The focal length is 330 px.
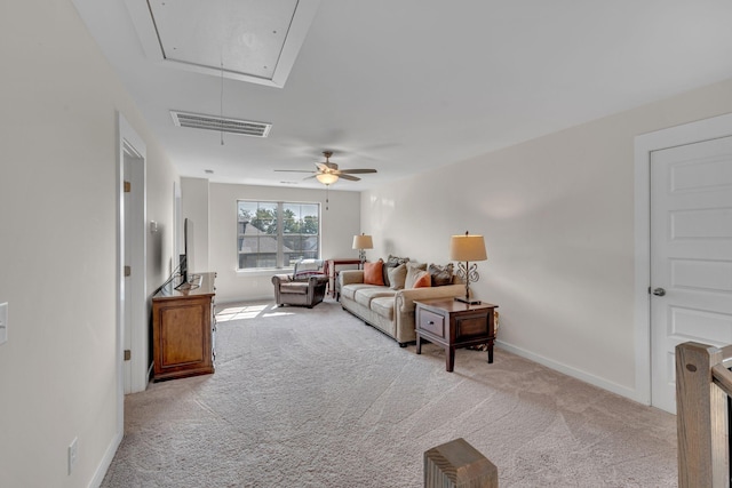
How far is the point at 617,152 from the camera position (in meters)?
2.86

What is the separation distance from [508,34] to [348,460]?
258 cm

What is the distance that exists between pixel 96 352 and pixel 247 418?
1112 mm

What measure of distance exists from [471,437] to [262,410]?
155 centimetres

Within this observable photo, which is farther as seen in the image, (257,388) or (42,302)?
(257,388)

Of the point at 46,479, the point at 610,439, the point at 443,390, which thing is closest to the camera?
the point at 46,479

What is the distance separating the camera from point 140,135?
9.36 feet

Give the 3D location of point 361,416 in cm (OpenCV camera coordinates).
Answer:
(-3, 130, 250)

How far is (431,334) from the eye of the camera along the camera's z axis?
366 cm

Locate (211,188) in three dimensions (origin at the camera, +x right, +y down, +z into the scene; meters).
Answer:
(-3.07, -1.11, 6.60)

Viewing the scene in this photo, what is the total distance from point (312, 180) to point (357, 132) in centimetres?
274

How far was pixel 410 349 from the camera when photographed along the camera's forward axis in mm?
4055

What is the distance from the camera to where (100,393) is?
188cm

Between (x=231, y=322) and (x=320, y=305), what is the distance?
1763 mm

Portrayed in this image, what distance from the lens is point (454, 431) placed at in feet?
7.56

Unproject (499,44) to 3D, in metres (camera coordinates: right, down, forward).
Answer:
(0.74, -1.12, 1.85)

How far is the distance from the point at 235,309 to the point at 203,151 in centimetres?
302

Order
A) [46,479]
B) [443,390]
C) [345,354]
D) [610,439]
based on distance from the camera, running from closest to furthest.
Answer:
[46,479]
[610,439]
[443,390]
[345,354]

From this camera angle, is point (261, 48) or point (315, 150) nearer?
point (261, 48)

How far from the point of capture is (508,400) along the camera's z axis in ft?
9.01

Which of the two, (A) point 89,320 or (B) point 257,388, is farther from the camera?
(B) point 257,388

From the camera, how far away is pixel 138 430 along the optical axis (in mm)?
2322

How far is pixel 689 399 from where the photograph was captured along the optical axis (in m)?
1.01
